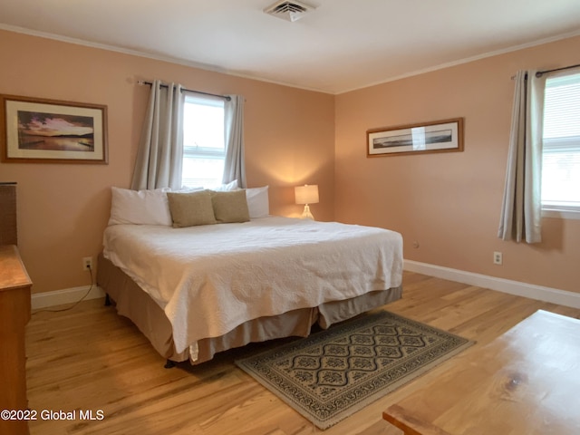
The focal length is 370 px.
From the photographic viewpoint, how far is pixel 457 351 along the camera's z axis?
240cm

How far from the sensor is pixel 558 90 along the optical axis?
3221 millimetres

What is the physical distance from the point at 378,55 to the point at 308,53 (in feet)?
2.30

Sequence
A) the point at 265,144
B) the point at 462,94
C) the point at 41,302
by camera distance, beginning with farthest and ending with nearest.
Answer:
the point at 265,144, the point at 462,94, the point at 41,302

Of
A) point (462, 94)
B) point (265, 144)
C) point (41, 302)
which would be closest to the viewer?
point (41, 302)

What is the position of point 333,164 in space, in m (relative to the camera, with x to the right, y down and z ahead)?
(0.62, -0.75, 5.31)

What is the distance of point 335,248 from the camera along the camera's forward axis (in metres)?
2.54

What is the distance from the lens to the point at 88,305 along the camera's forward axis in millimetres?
3271

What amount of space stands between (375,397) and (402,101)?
11.5 ft

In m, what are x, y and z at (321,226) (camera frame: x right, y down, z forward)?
(0.27, 0.08, 3.28)

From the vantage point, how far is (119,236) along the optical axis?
9.59 ft

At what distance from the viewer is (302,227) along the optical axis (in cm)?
320

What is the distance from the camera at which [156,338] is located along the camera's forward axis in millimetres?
2162

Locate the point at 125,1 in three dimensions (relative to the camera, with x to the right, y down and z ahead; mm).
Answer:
(-1119, -1470, 2539)

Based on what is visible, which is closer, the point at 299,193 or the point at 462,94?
the point at 462,94

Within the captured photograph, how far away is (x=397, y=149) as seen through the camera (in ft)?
14.7

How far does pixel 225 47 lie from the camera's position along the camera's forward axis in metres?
3.44

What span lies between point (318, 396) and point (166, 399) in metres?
0.77

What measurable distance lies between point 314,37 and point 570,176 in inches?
98.3

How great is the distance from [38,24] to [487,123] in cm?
402

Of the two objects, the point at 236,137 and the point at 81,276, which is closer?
the point at 81,276

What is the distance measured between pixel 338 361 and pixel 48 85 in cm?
319
